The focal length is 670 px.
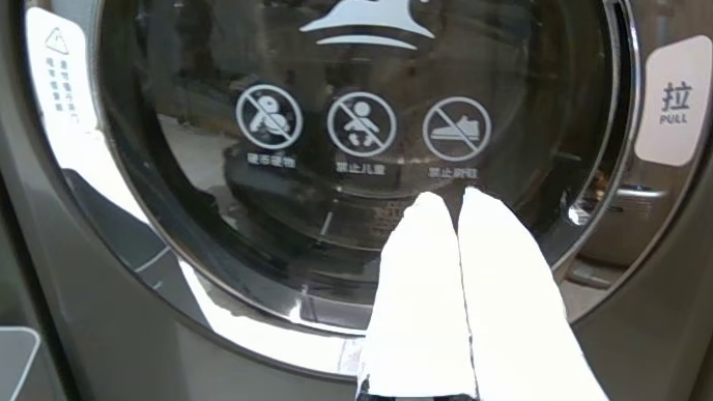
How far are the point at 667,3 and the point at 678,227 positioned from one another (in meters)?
0.18

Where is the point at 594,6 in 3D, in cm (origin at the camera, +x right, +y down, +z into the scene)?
(17.0, -13.8, 47.8)

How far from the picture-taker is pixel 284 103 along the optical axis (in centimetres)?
53.5

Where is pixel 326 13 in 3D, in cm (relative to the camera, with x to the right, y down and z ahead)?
(-2.1, -13.5, 50.1)

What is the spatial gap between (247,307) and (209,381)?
0.13m

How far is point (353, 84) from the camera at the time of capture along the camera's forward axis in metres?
0.52

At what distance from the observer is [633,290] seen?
576mm

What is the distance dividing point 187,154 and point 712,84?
41.2 centimetres

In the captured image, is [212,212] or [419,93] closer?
[419,93]

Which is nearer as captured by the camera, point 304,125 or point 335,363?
point 304,125

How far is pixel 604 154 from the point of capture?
20.45 inches

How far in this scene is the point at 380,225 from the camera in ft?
1.86

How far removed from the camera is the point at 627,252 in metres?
0.55

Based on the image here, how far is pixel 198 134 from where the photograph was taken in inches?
21.87

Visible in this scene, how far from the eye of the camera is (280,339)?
2.065 feet

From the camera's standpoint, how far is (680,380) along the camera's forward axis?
63.7cm

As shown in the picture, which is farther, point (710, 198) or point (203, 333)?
point (203, 333)

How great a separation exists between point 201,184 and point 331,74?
0.490 feet

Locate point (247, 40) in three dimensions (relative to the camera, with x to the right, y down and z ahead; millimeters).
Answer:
(-81, -118, 516)

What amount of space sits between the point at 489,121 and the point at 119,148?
0.30 metres

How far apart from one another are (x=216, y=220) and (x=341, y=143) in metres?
0.13
